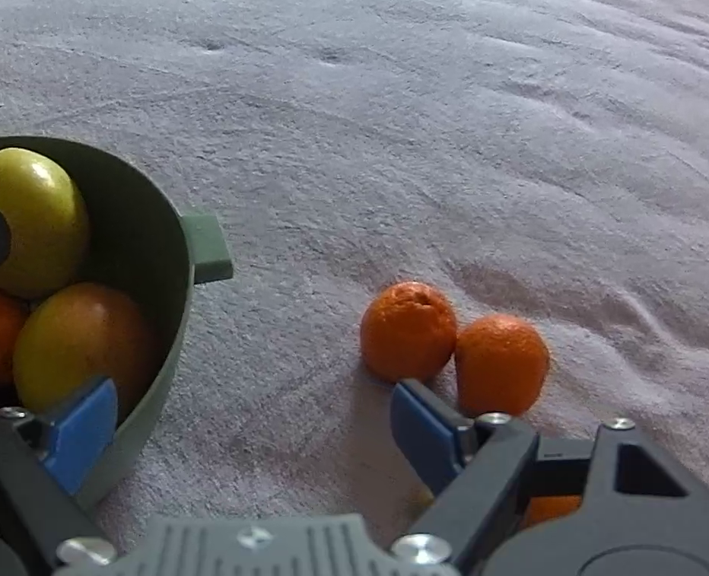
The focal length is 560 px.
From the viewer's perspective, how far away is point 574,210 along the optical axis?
1.142 feet

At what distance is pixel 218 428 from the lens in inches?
9.09

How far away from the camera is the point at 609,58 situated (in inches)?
20.56

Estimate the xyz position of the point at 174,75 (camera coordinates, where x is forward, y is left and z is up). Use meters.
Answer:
(0.397, 0.133, 0.162)

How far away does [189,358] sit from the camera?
0.25 metres

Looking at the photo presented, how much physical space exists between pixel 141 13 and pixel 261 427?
423mm

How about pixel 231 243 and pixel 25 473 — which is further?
pixel 231 243

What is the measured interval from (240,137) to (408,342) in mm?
192

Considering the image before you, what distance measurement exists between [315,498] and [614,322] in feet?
0.62

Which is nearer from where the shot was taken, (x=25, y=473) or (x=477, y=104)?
(x=25, y=473)

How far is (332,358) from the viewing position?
0.26 meters

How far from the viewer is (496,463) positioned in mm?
85

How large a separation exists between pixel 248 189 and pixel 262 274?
0.214ft

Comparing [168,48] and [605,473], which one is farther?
[168,48]

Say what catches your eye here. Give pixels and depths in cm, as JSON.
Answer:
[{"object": "wide bed", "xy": [340, 61], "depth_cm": 43.4}, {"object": "green bowl", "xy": [157, 273], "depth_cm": 21.5}]

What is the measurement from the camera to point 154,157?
33.1 centimetres

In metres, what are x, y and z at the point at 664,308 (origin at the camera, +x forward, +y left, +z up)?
(0.306, -0.187, -0.015)

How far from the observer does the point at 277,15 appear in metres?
0.48
